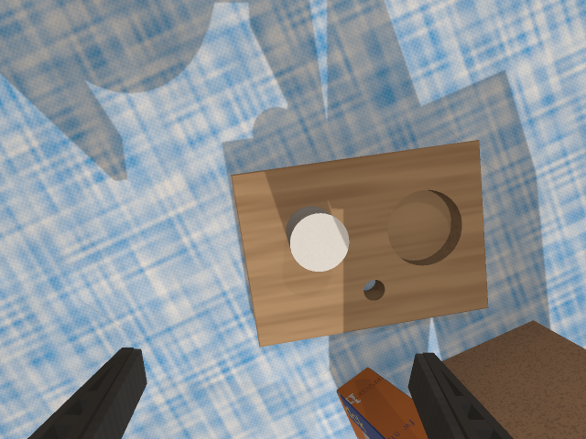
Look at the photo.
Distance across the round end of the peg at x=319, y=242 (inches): 0.8
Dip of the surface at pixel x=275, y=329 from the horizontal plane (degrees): 0
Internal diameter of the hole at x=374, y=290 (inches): 0.4
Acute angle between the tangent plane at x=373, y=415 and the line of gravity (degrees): 0
